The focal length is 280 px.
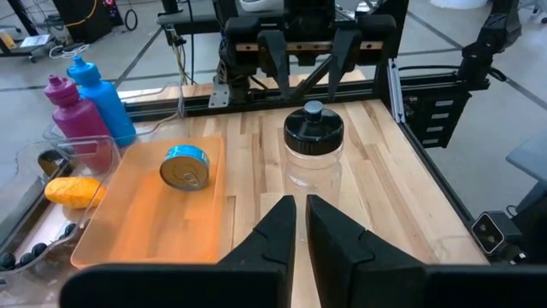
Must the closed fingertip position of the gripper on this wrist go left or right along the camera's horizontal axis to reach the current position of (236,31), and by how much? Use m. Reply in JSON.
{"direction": "left", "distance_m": 0.054}

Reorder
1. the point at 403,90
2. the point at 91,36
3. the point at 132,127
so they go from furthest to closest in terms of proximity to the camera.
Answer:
1. the point at 91,36
2. the point at 403,90
3. the point at 132,127

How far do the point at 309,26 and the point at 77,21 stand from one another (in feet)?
15.47

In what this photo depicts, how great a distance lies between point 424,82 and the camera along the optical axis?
727mm

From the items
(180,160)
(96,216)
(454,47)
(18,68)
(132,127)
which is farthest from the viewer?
(18,68)

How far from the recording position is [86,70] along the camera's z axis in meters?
0.53

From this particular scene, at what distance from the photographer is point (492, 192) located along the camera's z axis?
1520 millimetres

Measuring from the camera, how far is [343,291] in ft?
0.22

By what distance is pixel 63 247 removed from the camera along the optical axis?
403 millimetres

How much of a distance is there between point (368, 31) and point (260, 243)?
0.30 metres

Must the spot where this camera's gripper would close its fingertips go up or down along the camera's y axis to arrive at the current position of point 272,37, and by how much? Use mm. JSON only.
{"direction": "up", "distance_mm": 148}

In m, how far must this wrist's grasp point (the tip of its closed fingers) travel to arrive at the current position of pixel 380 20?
0.27

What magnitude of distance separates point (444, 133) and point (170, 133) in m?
0.75

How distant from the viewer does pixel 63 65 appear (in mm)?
3386

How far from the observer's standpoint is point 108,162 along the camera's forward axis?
1.740ft

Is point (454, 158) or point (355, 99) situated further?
point (454, 158)

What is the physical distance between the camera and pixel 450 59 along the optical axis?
2743mm

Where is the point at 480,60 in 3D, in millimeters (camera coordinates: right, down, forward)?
(498, -234, 666)

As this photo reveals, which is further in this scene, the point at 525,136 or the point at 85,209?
the point at 525,136

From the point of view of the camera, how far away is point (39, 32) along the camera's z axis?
401.6cm

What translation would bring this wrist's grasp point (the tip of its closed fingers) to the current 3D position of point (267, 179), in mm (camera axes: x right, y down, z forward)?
(-25, 24, 423)

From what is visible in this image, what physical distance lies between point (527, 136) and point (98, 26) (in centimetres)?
513.3

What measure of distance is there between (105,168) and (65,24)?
4.39m

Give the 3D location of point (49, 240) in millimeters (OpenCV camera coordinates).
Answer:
(-377, 141, 457)

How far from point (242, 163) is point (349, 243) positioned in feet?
1.67

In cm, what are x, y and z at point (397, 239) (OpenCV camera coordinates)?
(18.3, 12.6, 41.6)
